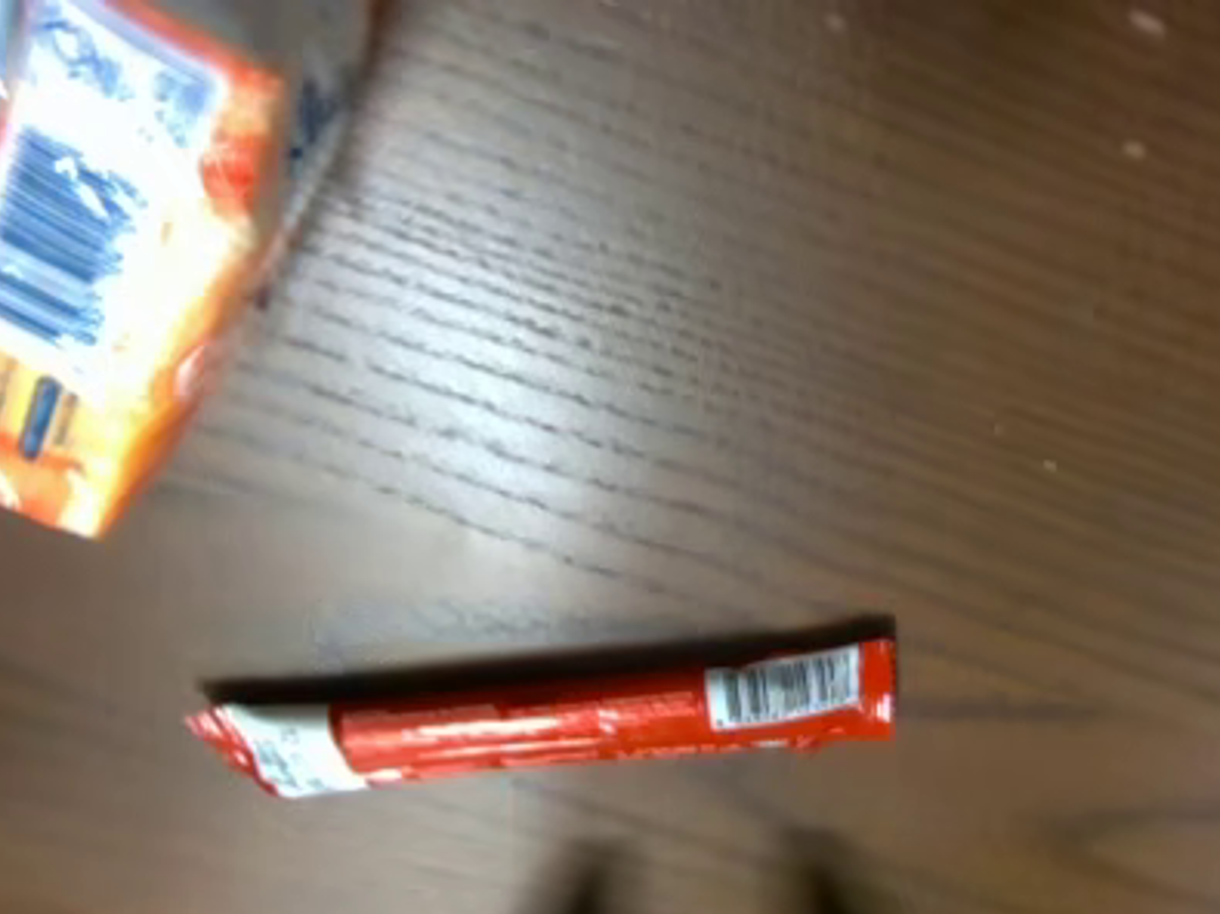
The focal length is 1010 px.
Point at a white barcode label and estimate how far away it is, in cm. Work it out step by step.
Location: (792, 690)
Edges: (707, 702), (856, 677)
Size in the image = √((856 − 707)² + (702 − 677)²) = 151 px
Real size ≈ 3.2 cm
Distance from the camera = focal length × real size / size in the image = 1010 × 3.2 / 151 = 21.4 cm
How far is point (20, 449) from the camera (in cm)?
12.6
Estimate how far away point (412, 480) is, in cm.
19.2
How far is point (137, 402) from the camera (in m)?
0.12
